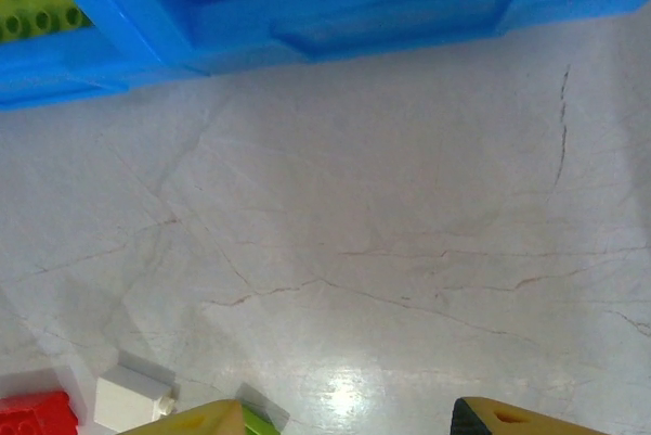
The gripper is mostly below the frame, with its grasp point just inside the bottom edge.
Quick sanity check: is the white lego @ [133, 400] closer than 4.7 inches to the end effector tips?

no

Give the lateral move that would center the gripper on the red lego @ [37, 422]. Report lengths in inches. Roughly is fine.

left 7 inches

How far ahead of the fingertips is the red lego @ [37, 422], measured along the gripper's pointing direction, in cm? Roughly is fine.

11 centimetres

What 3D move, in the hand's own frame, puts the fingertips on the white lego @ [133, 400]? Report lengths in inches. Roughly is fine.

left 5 inches, down 4 inches, forward 4 inches

